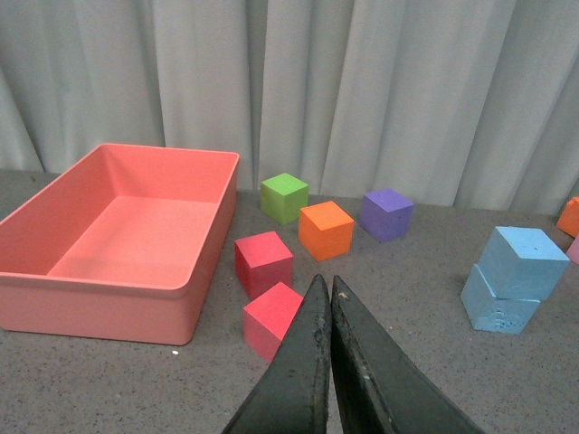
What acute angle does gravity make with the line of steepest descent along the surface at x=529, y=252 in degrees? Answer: 87
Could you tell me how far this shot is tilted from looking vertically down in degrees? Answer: 57
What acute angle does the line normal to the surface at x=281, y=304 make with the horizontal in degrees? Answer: 88
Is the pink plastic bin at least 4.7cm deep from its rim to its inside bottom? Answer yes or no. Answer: Yes.
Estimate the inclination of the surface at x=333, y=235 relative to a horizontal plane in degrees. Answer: 89
